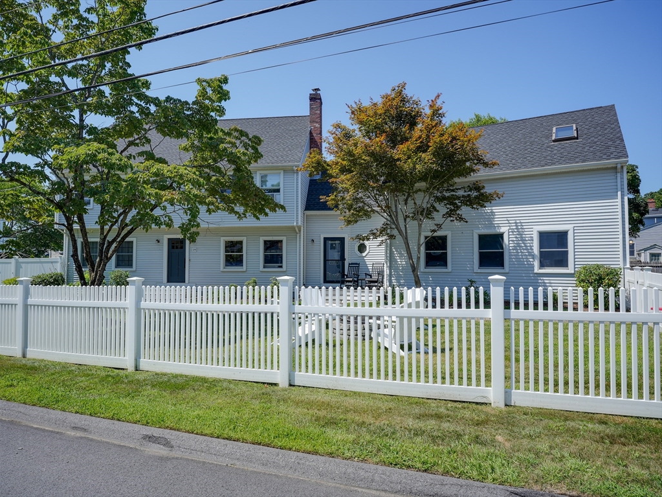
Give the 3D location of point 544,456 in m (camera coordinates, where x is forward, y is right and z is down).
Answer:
(3.45, 1.76, 1.71)

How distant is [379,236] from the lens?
51.4ft

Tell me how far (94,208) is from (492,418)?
61.2ft

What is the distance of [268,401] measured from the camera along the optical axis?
488 centimetres

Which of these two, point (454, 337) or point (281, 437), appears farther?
point (454, 337)

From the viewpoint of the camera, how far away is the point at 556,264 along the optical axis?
14147 mm

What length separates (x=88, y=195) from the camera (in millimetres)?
9331

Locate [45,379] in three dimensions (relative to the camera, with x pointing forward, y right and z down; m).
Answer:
(5.95, -4.06, 1.86)

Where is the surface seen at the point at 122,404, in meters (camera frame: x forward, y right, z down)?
(4.84, -2.41, 1.80)

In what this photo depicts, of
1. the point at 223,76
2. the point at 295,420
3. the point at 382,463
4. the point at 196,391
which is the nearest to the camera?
the point at 382,463

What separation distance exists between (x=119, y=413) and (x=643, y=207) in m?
29.8

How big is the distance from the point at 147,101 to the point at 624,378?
1108 centimetres

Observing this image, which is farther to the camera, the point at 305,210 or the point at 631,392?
the point at 305,210

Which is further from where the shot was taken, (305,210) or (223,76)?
(305,210)

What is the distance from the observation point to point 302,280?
17812mm

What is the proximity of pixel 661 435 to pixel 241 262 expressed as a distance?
16092 mm

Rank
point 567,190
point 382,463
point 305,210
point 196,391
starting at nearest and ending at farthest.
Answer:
point 382,463, point 196,391, point 567,190, point 305,210

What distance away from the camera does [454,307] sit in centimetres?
493

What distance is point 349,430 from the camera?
402 cm

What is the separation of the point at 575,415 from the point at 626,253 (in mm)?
11163

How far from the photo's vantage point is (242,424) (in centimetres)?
419

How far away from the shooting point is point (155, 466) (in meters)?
3.53

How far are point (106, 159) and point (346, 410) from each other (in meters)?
7.22
